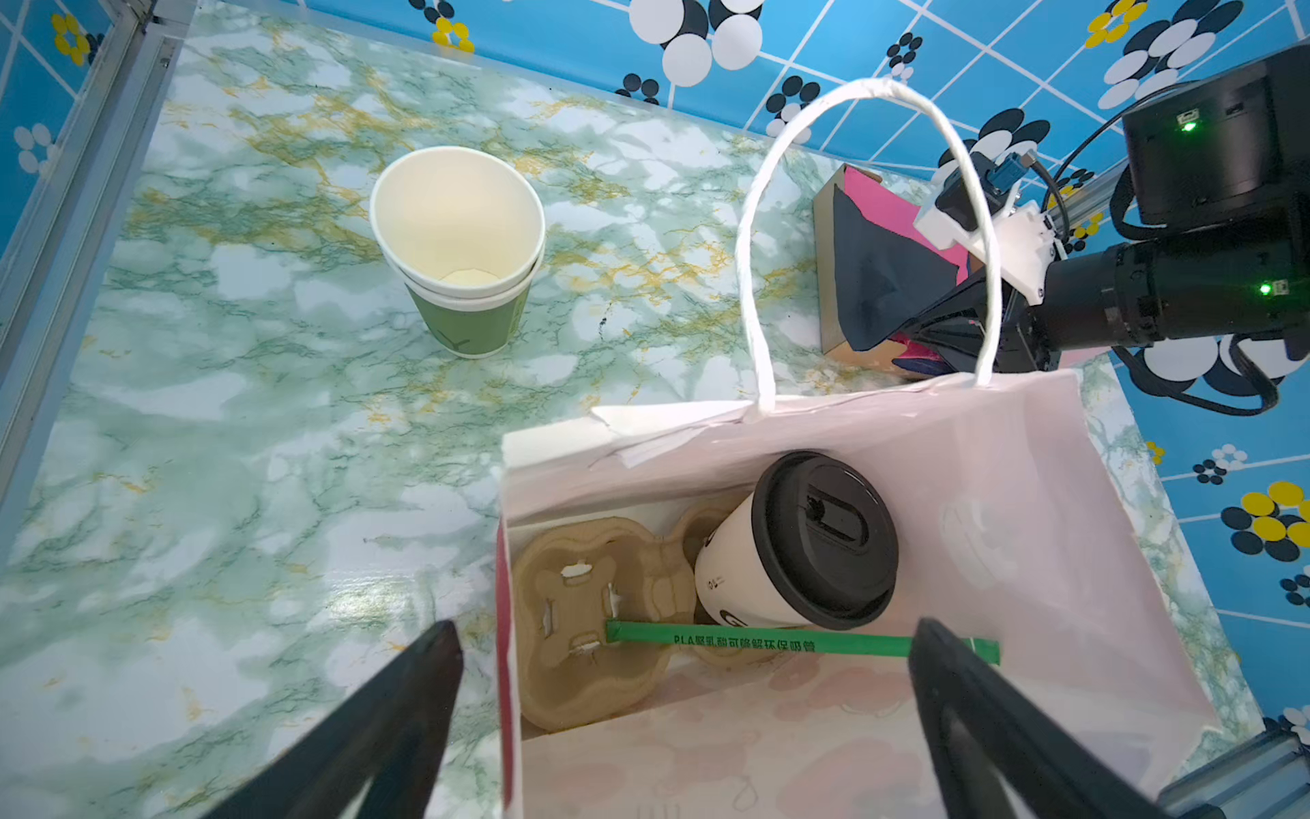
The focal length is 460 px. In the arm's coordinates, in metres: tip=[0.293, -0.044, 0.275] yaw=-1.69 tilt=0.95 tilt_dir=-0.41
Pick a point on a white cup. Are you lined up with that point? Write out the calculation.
White cup: at (737, 567)
Spot straight below the gripper: (540, 617)
Gap right in the image ≈ 0.096 m
Gap up in the image ≈ 0.026 m
Image right, in the arm's axes = (cos(yaw), sin(yaw)) = (cos(-1.69), sin(-1.69)) = (-0.119, -0.993)
Image up, in the arm's axes = (-sin(yaw), cos(yaw)) = (0.993, -0.119)
Move = gap right * image right + gap up * image up = 0.096 * (-0.119, -0.993) + 0.026 * (0.993, -0.119) = (0.014, -0.098) m
Target = tip + move = (0.293, -0.044) + (0.014, -0.098) = (0.307, -0.142) m
Distance to move = sqrt(0.014^2 + (-0.098)^2) = 0.099 m
Lined up (within 0.02 m)? 0.099 >= 0.02, so no
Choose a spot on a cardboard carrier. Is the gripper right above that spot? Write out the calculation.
Cardboard carrier: at (589, 589)
Spot straight below the gripper: (540, 617)
Gap right in the image ≈ 0.033 m
Gap up in the image ≈ 0.016 m
Image right, in the arm's axes = (cos(yaw), sin(yaw)) = (cos(-1.69), sin(-1.69)) = (-0.119, -0.993)
Image up, in the arm's axes = (-sin(yaw), cos(yaw)) = (0.993, -0.119)
Move = gap right * image right + gap up * image up = 0.033 * (-0.119, -0.993) + 0.016 * (0.993, -0.119) = (0.012, -0.035) m
Target = tip + move = (0.293, -0.044) + (0.012, -0.035) = (0.305, -0.079) m
Distance to move = sqrt(0.012^2 + (-0.035)^2) = 0.037 m
Lined up (within 0.02 m)? 0.037 >= 0.02, so no
